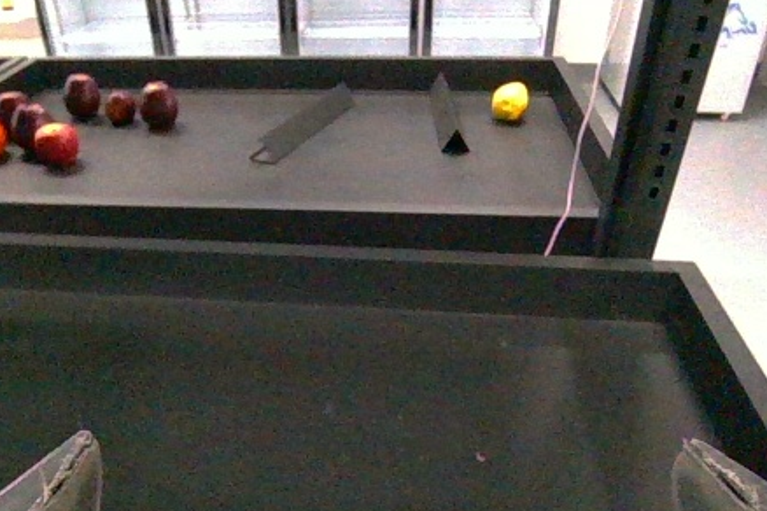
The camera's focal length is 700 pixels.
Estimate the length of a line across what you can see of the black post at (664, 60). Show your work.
Physical size ~ 7.3 cm
Edge pixels: (633, 51), (707, 73)
Size in the image = sqrt((707 - 633)**2 + (73 - 51)**2) = 77 px
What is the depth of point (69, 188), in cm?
113.1
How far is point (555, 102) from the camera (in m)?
1.395
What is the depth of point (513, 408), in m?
0.689
